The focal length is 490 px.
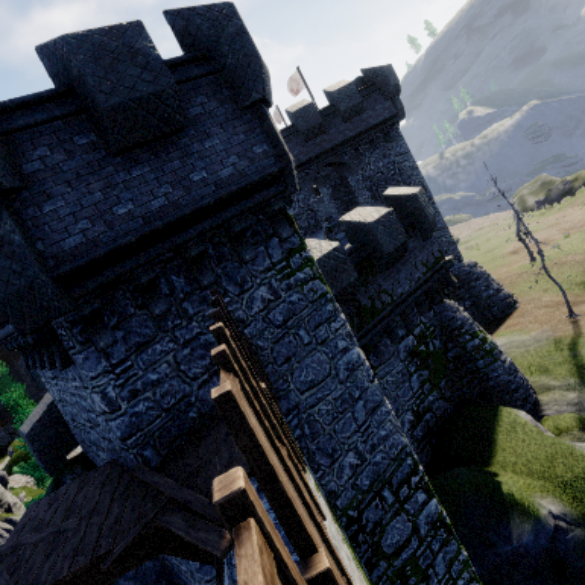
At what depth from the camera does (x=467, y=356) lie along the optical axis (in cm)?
2019

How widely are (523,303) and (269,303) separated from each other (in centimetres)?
2375

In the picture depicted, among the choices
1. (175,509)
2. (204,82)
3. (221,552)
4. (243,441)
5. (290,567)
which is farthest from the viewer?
(204,82)

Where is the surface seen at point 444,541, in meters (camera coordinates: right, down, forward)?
(3.14, 5.18, 11.06)

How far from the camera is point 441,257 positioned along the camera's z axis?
20.0m

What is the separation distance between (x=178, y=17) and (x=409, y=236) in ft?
42.1

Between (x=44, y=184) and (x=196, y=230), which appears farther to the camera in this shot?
(x=196, y=230)

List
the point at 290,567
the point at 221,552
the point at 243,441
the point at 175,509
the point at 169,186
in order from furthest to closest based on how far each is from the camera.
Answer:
the point at 169,186
the point at 175,509
the point at 221,552
the point at 243,441
the point at 290,567

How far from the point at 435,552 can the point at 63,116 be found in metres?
10.9

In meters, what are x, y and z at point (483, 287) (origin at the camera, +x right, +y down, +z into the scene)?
(10.82, -0.43, 28.88)

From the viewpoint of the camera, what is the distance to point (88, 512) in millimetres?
7139

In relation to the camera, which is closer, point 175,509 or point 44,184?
point 175,509

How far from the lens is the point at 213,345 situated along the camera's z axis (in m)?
8.42

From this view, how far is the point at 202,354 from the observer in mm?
8284

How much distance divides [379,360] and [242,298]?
10.1 m

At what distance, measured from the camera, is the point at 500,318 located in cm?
2846

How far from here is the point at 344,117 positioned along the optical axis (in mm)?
26594

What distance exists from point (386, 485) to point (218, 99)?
823 cm

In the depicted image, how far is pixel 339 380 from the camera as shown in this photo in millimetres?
9973

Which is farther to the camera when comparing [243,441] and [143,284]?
[143,284]

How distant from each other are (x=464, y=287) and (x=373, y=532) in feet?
71.0

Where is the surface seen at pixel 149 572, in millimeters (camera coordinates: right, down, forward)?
(-2739, 5228, 9503)

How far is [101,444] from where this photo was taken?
9.07m
